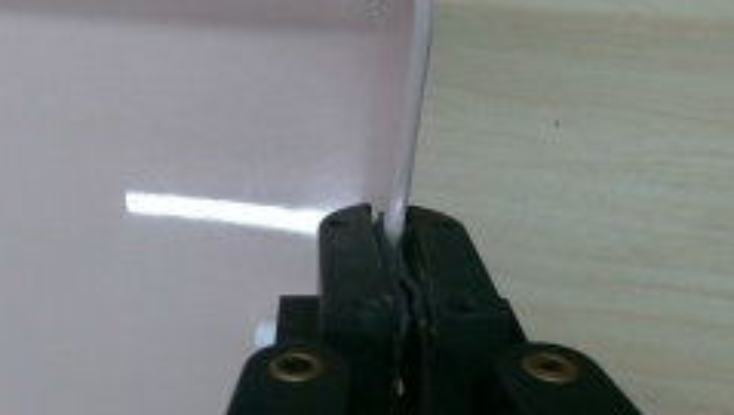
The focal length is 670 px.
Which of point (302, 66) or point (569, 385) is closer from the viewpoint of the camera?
point (569, 385)

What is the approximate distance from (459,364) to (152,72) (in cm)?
13.6

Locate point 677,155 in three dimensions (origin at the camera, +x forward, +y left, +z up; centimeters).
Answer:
(25.3, -11.4, 1.9)

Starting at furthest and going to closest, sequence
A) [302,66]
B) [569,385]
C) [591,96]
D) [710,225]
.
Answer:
[591,96], [710,225], [302,66], [569,385]

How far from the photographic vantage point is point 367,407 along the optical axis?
3.19 inches

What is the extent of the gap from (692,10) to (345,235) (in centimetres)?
22.4

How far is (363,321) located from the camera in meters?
0.080

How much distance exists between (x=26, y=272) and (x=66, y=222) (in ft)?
0.065

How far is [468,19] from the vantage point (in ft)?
0.929

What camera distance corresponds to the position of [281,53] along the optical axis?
6.86 inches

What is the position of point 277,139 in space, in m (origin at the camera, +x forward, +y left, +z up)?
(0.175, 0.024, 0.018)

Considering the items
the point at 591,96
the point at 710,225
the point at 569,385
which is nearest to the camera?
the point at 569,385

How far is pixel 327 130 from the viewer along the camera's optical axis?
17.1 cm

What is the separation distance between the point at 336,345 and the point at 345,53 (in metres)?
0.105

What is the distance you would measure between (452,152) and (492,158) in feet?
0.051

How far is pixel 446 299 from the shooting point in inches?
3.21

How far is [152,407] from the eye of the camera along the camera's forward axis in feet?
0.595

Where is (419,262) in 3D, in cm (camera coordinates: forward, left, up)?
(9.4, -0.7, -0.8)

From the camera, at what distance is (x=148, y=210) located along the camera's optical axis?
0.181 metres

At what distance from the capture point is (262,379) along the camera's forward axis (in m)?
0.070

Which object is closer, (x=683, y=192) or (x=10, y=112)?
(x=10, y=112)

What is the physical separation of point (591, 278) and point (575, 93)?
0.073m

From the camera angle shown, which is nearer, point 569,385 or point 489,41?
point 569,385
